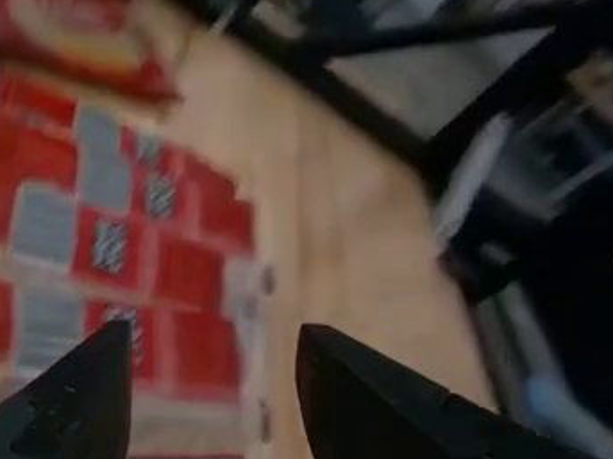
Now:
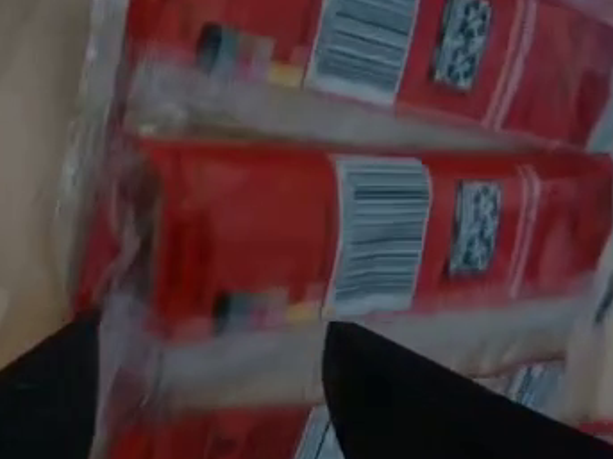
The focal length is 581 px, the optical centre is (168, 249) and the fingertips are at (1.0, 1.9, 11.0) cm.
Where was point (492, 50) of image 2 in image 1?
[131, 253]
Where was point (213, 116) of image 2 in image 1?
out of view
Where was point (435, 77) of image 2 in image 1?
[93, 264]
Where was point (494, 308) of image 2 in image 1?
[161, 399]
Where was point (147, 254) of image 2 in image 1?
out of view
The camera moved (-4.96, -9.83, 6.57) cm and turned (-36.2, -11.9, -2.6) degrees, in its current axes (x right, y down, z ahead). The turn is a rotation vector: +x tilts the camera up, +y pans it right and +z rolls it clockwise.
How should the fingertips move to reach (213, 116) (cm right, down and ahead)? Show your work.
In image 1: out of view, so can't triangulate
Depth by eye: about 12.8 cm
Right of the camera = (x - centre x) * depth / focal length = (213 - 168) * 12.8 / 581 = 1.0 cm
Down from the camera = (y - centre y) * depth / focal length = (116 - 249) * 12.8 / 581 = -2.9 cm
From the fingertips = (right, down, depth) - fingertips = (1.0, -2.9, 12.8) - (1.0, 1.9, 11.0) = (0.0, -4.8, 1.8) cm
Between the fingers? no
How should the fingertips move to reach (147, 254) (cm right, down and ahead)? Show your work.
In image 1: out of view, so can't triangulate
Depth by eye: about 11.8 cm
Right of the camera = (x - centre x) * depth / focal length = (147 - 168) * 11.8 / 581 = -0.4 cm
Down from the camera = (y - centre y) * depth / focal length = (254 - 249) * 11.8 / 581 = 0.1 cm
From the fingertips = (right, down, depth) - fingertips = (-0.4, 0.1, 11.8) - (1.0, 1.9, 11.0) = (-1.4, -1.8, 0.8) cm
Between the fingers? maybe
